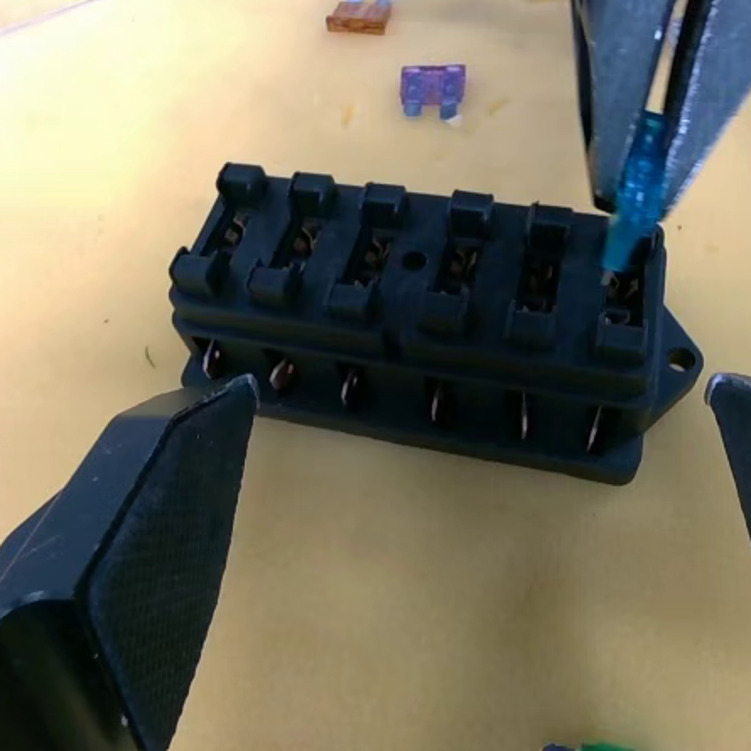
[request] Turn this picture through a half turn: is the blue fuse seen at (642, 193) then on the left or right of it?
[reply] Left
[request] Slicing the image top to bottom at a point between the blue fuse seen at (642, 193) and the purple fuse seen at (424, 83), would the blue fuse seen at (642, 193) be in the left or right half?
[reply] Right
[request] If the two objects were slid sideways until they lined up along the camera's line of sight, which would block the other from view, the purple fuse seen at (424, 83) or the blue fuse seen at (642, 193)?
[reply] The blue fuse
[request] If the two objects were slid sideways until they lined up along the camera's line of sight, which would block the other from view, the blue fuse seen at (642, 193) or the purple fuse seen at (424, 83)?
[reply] The blue fuse
